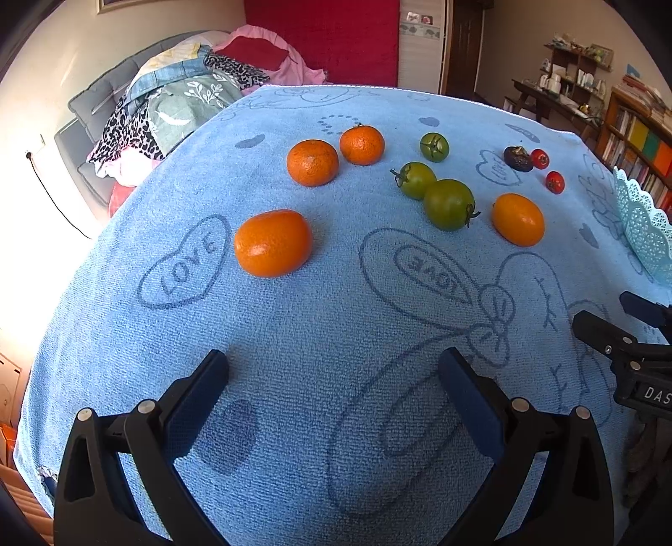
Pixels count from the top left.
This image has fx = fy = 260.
In this image, the depth of point column 192, row 295 is roughly 13 cm.
From where the picture was taken, point column 112, row 242 is about 16 cm away.
The depth of point column 443, row 282 is 14 cm.
